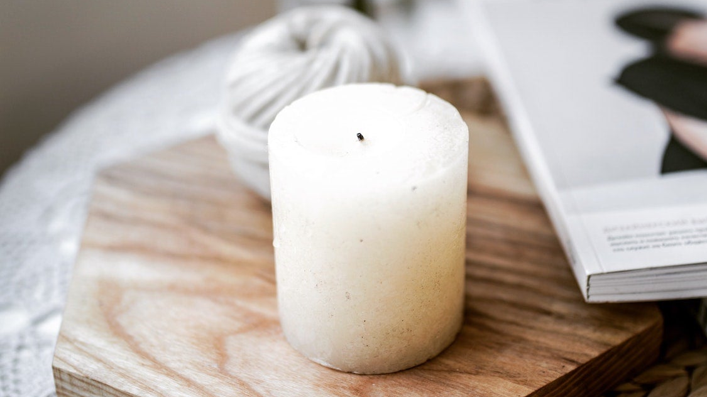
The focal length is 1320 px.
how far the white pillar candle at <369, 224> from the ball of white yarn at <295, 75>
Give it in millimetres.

They're about 100 mm apart.

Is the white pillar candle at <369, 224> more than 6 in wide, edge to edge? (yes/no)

No

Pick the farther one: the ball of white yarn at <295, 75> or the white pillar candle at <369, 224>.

My answer is the ball of white yarn.

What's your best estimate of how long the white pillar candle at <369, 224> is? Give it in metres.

It measures roughly 0.099 m.

